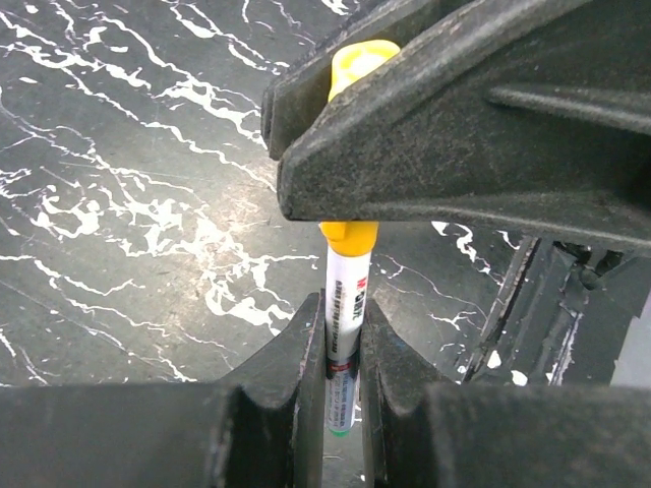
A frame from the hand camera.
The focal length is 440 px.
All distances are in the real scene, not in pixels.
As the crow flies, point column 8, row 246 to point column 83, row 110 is 11.3 centimeters.
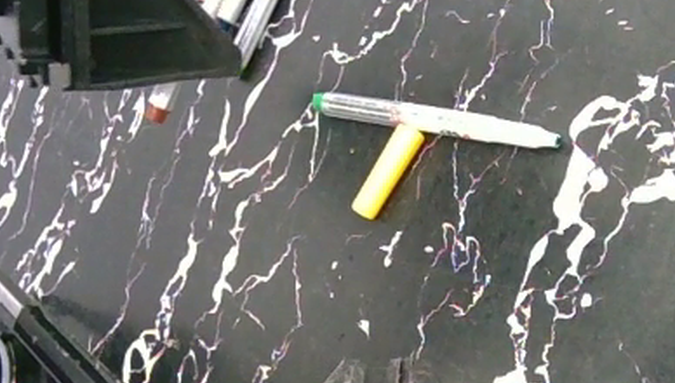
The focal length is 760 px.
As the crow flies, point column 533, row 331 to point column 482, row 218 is 5.0 centimeters.
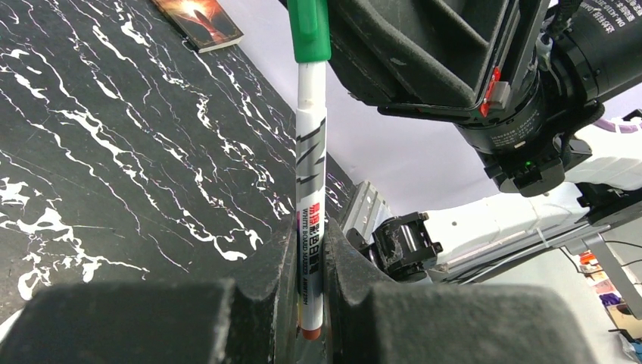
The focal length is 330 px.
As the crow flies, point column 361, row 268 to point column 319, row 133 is 4.3 centimeters.
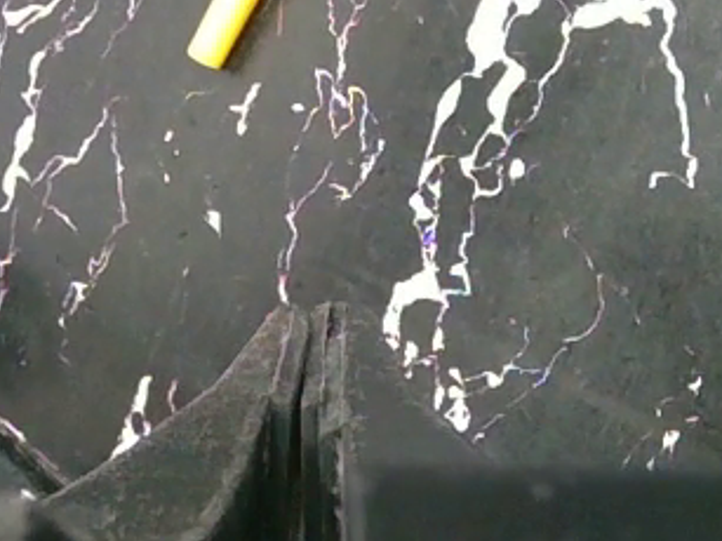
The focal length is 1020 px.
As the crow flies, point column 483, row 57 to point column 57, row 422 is 18.2 centimeters.
